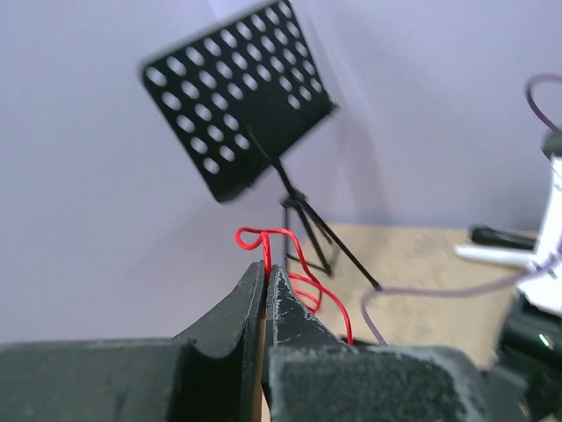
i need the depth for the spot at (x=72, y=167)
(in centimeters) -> ~68.5 cm
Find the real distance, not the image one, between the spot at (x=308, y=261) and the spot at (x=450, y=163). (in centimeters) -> ~49.5 cm
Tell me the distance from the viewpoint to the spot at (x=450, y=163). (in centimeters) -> ~85.9 cm
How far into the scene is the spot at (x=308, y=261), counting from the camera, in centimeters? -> ~108.3 cm
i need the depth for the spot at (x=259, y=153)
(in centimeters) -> ~69.3 cm
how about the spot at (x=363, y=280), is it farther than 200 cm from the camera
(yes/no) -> No
